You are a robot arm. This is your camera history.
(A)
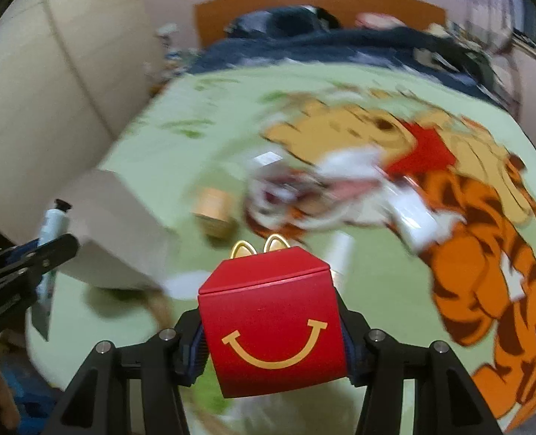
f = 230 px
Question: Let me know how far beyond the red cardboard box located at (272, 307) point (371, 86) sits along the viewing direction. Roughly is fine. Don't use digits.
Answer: twenty inches

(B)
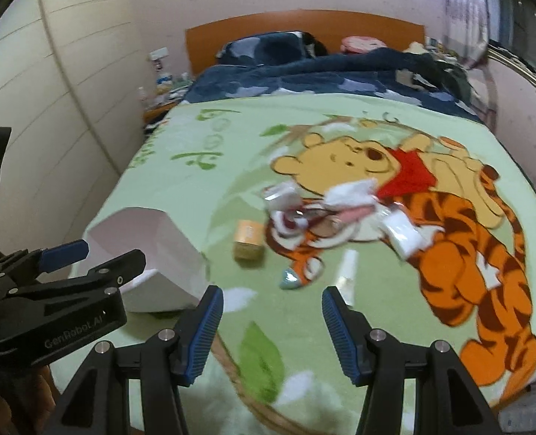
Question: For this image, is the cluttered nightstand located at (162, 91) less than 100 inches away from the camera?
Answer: yes

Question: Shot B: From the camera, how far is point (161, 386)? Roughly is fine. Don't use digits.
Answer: two inches

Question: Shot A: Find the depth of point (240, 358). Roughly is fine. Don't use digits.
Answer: three inches

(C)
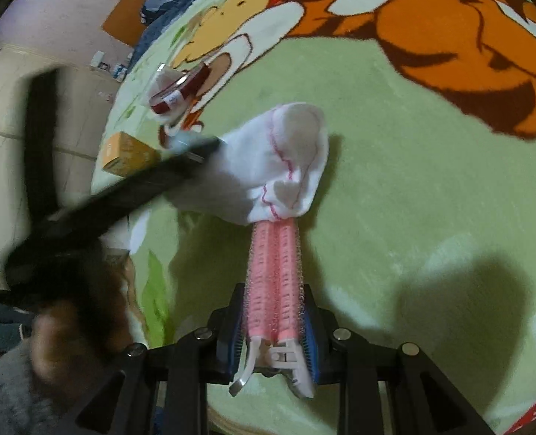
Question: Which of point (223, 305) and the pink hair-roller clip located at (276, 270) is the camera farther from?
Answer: point (223, 305)

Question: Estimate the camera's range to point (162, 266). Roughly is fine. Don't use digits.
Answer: nine inches

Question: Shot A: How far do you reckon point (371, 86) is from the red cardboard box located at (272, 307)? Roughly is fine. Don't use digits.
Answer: thirty inches

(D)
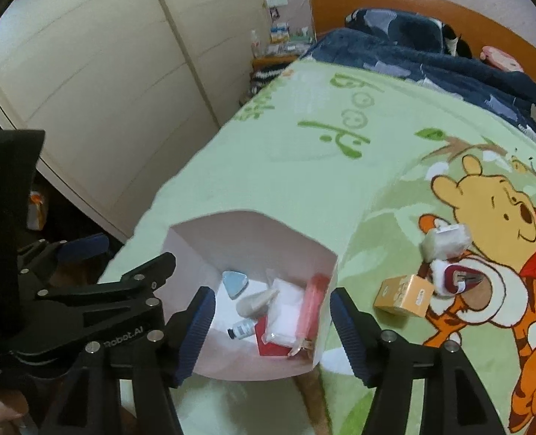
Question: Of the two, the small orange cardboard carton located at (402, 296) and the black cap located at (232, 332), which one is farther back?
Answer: the black cap

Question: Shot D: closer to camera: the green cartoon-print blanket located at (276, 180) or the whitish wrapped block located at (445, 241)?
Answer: the whitish wrapped block

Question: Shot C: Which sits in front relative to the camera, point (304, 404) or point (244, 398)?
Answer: point (304, 404)

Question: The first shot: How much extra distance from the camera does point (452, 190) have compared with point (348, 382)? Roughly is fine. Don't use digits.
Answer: five inches

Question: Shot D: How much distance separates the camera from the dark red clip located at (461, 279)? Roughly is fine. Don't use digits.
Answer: ten inches

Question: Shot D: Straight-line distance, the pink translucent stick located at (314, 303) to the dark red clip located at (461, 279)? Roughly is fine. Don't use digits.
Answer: ten inches

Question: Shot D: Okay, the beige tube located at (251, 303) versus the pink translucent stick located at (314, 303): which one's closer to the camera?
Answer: the pink translucent stick

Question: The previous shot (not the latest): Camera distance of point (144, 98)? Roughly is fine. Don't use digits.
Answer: twelve inches

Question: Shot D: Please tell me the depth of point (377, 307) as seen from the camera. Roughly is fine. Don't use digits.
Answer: twelve inches

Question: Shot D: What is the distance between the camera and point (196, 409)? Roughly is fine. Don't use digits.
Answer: ten inches

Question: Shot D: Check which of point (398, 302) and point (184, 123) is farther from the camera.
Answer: point (184, 123)

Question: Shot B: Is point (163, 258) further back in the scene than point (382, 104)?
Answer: no

